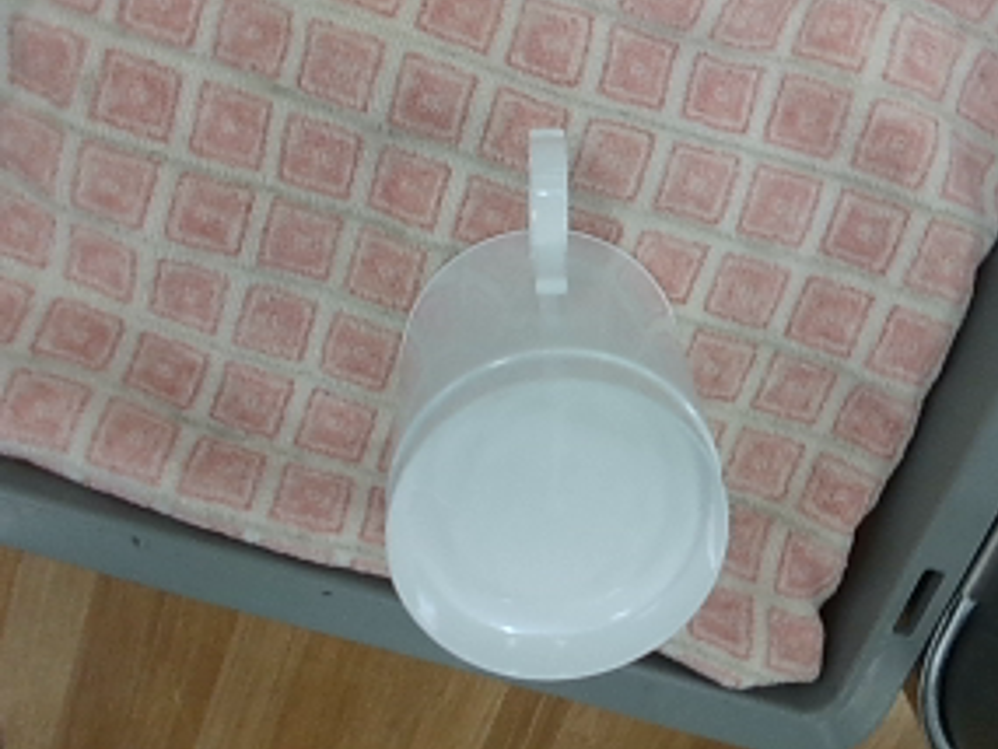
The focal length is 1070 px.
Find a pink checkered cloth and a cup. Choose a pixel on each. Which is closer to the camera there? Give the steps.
Pink checkered cloth: at (267, 113), depth ≈ 25.6 cm
Cup: at (558, 519), depth ≈ 20.8 cm
Depths: 20.8 < 25.6
Answer: cup
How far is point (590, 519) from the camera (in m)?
0.209
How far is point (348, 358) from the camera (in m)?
0.273
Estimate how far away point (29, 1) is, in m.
0.246
